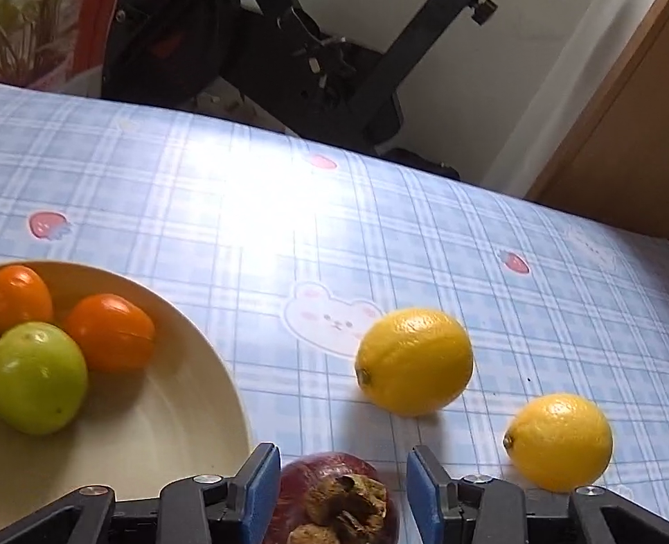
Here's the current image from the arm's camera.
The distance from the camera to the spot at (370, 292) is 0.327 m.
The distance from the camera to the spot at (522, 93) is 1.122 m.
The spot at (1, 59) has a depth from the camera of 0.679 m.
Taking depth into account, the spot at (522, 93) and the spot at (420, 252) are 0.937 m apart.
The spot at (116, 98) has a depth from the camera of 1.091 m.
